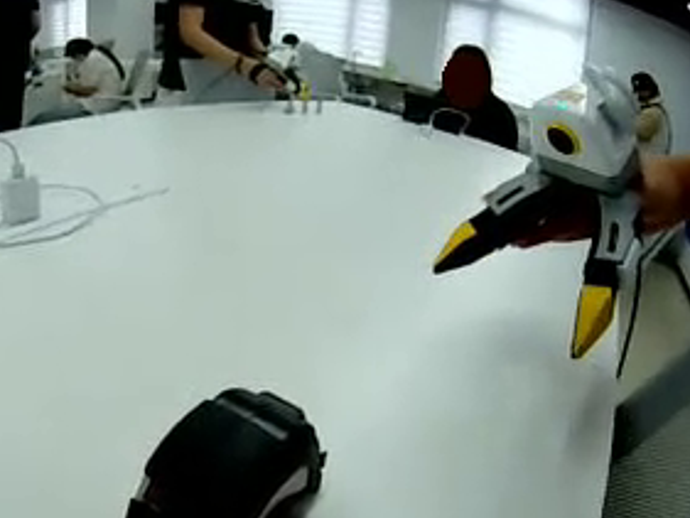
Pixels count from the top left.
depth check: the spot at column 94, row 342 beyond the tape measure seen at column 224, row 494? Yes
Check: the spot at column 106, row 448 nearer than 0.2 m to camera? No
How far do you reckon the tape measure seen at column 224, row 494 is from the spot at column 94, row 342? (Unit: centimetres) 22.8 cm
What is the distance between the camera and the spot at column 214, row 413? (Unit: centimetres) 17.1 cm
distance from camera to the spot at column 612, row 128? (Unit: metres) 0.313 m
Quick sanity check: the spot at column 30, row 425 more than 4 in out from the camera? Yes
